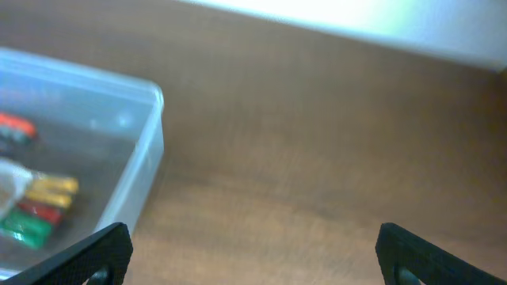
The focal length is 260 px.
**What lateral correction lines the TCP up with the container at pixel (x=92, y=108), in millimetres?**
Probably 191 mm to the left.

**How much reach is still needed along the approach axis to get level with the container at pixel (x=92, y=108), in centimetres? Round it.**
Roughly 22 cm.

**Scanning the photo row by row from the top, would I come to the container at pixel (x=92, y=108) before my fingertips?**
Yes.

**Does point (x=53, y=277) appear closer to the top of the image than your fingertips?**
No.

